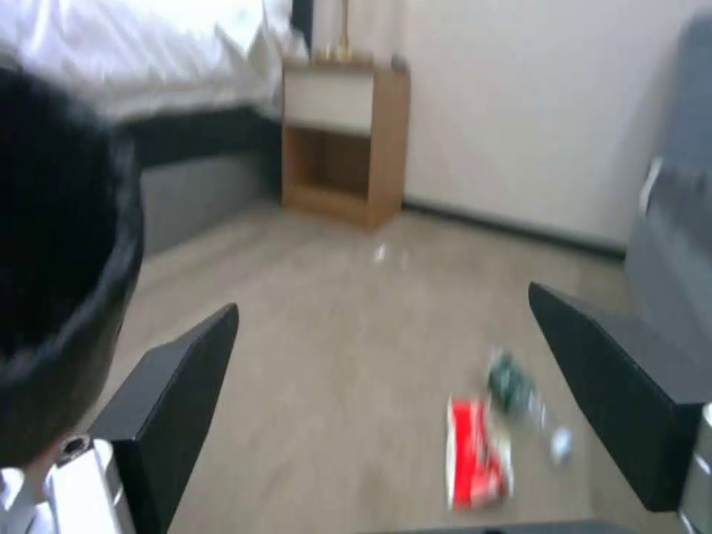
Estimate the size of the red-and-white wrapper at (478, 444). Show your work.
Actual size ≈ 15.5 cm
Opposite edges: (476, 400), (481, 506)
Size in the image = sqrt((481 - 476)^2 + (506 - 400)^2) = 106 px
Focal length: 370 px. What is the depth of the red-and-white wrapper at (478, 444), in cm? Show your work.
Depth = focal length * actual size / size in the image = 370 * 15.5 / 106 = 54.1 cm
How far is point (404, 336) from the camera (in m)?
0.82
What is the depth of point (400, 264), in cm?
114.1
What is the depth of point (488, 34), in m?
1.30
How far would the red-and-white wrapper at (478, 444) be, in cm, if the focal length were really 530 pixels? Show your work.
Depth = focal length * actual size / size in the image = 530 * 15.5 / 106 = 77.5 cm
